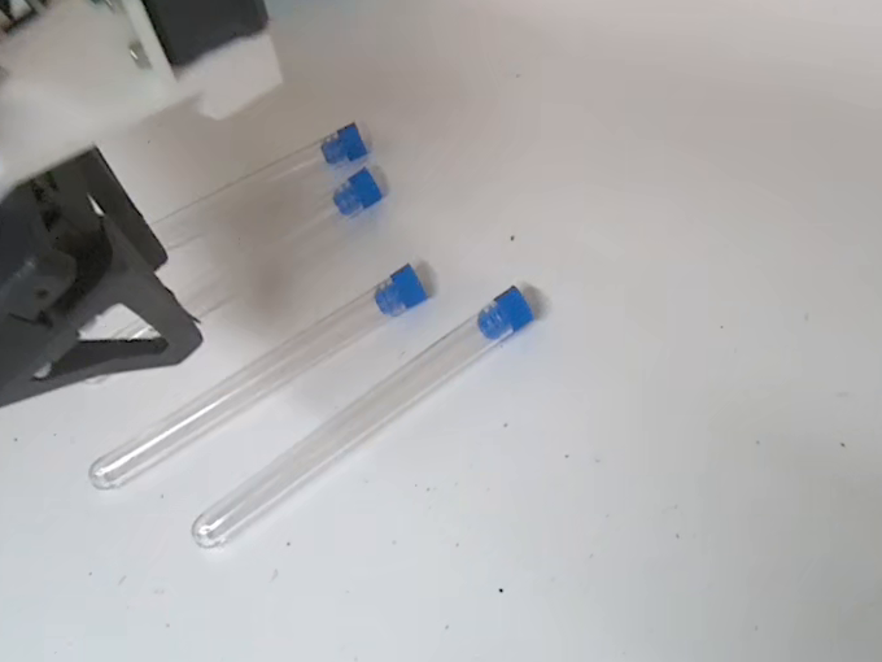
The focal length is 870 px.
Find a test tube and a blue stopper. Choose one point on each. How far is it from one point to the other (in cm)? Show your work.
Test tube: at (509, 313), depth ≈ 36.7 cm
Blue stopper: at (396, 291), depth ≈ 38.9 cm
Difference in the image plane ≈ 4.9 cm
Depth difference = 38.9 − 36.7 = 2.2 cm
Straight-line distance = √(difference in the image plane² + depth difference²) = √(4.9² + 2.2²) = 5.4 cm
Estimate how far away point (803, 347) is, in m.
0.343
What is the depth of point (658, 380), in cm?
34.9
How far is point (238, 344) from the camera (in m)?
0.403
